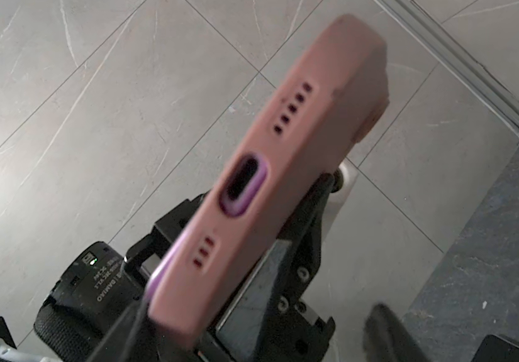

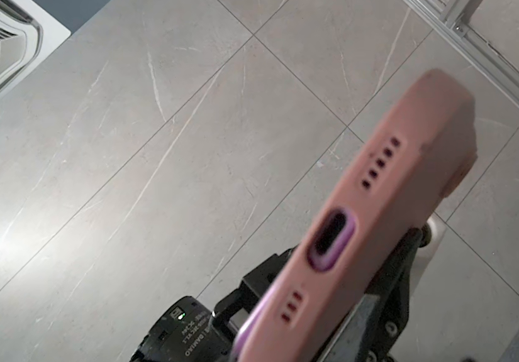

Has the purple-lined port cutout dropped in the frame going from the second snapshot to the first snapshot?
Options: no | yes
no

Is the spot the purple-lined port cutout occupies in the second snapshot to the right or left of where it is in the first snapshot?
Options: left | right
right

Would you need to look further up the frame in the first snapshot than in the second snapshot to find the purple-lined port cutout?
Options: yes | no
yes

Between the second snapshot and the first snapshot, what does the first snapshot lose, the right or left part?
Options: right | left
left

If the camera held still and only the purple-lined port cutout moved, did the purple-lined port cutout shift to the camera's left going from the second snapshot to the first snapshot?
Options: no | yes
yes

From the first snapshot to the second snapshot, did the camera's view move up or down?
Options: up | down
up

